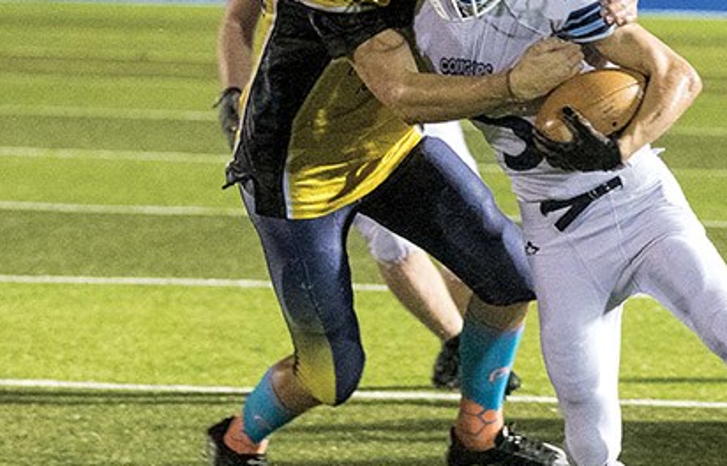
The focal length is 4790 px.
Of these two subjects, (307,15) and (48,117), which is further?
(48,117)

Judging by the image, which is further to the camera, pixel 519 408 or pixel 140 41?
pixel 140 41

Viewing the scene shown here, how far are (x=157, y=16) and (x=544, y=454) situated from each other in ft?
102

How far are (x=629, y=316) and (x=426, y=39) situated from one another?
245 inches

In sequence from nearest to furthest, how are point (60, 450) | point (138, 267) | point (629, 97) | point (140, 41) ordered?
point (629, 97)
point (60, 450)
point (138, 267)
point (140, 41)

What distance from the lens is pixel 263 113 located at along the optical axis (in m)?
10.8

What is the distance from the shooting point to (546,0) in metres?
10.2

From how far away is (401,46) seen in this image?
10246 millimetres

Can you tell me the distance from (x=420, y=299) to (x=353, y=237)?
6.15 meters

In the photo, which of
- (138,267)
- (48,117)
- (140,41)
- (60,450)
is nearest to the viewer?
(60,450)

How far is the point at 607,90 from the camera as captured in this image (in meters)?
9.94

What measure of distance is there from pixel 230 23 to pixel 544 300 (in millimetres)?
3663

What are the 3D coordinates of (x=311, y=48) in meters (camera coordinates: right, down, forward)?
(-0.12, -0.41, 10.63)

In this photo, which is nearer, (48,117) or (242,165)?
(242,165)

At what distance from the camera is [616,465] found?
1046 cm

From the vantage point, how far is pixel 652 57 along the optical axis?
1006 cm

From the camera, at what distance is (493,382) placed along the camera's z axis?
37.7 ft

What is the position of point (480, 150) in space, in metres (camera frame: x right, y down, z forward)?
(0.63, -0.44, 25.58)

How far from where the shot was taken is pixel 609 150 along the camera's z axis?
32.5ft

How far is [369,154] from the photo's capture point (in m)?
10.9

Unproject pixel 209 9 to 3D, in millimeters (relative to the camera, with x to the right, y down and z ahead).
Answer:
(-1409, -2037, 43735)

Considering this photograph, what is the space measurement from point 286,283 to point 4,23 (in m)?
29.5

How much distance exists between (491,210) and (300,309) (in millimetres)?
555
